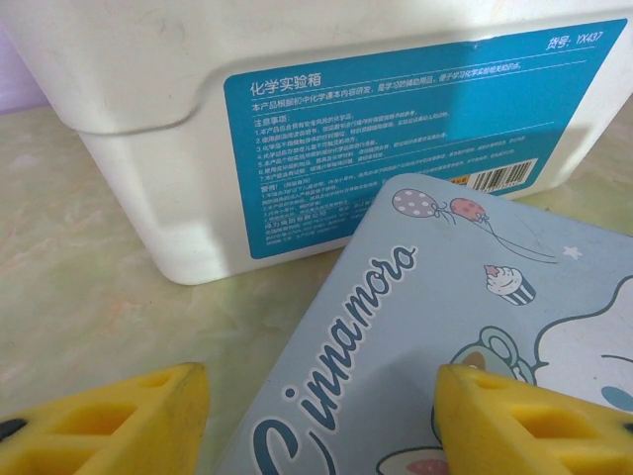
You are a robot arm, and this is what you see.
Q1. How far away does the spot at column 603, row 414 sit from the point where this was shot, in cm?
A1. The camera sees the spot at column 603, row 414 at a depth of 7 centimeters.

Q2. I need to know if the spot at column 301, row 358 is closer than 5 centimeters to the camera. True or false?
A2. false

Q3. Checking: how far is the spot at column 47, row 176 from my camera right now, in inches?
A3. Seen from the camera, the spot at column 47, row 176 lies at a depth of 11 inches.

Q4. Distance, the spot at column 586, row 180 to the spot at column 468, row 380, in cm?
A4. Measured point to point, the spot at column 586, row 180 and the spot at column 468, row 380 are 27 centimeters apart.

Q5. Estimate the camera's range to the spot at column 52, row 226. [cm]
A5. The depth of the spot at column 52, row 226 is 24 centimeters.

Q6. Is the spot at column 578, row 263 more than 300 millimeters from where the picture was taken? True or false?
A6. false

